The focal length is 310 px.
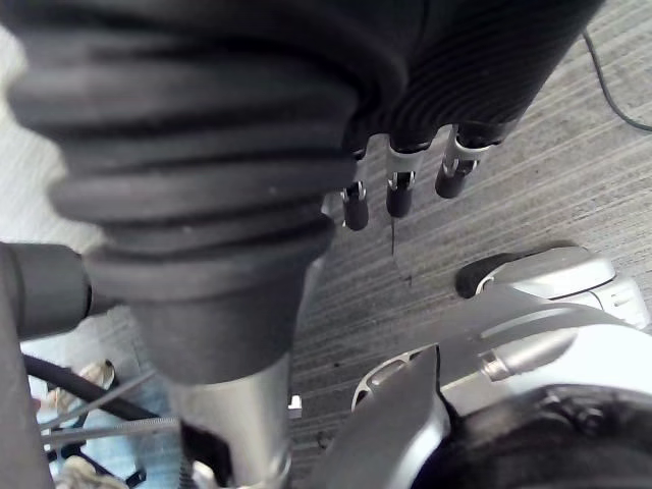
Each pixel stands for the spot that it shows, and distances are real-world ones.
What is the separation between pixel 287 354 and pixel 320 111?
52 mm

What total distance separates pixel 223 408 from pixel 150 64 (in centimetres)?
6.0

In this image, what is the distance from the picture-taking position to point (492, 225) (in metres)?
0.537

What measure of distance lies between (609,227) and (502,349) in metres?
0.512

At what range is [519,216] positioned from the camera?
519mm

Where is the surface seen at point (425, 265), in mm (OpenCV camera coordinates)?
(207, 18, 594)

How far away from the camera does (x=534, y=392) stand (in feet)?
0.355

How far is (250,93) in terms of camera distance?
45mm

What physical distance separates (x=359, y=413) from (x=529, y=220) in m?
0.527

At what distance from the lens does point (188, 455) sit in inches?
2.71

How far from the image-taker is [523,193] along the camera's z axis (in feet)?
1.681

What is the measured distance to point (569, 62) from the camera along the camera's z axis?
18.29 inches

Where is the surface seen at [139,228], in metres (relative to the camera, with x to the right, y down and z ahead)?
(-0.028, -0.004, 0.048)

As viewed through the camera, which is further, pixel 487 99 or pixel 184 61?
pixel 487 99

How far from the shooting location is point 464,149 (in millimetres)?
144

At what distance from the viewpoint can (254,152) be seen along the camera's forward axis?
0.049m

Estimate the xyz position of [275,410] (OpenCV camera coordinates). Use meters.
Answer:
(-0.010, 0.036, 0.072)

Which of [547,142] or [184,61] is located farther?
[547,142]

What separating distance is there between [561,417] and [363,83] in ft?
0.384

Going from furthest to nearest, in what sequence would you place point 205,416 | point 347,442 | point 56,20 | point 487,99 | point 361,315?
point 361,315
point 347,442
point 487,99
point 205,416
point 56,20

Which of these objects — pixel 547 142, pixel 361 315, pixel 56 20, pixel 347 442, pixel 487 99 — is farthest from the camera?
pixel 361 315

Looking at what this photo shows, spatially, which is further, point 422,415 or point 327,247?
point 422,415

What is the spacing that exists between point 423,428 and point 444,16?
113 mm
